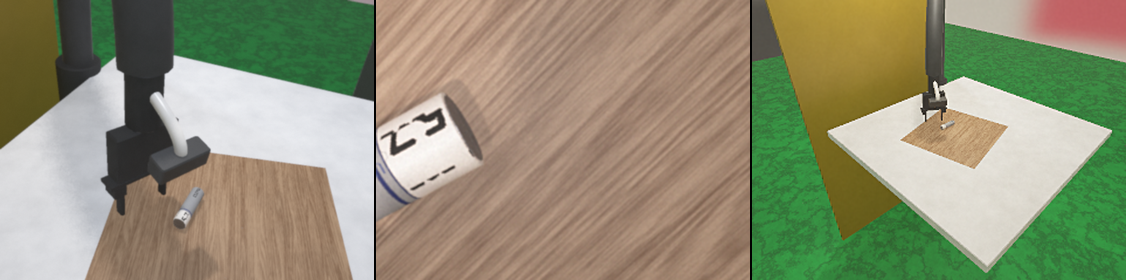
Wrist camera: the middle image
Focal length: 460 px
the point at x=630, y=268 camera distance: 5 in
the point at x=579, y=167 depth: 4 in
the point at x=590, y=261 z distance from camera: 5 in
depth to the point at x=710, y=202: 5 in
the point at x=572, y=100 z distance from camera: 4 in
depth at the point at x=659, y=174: 5 in
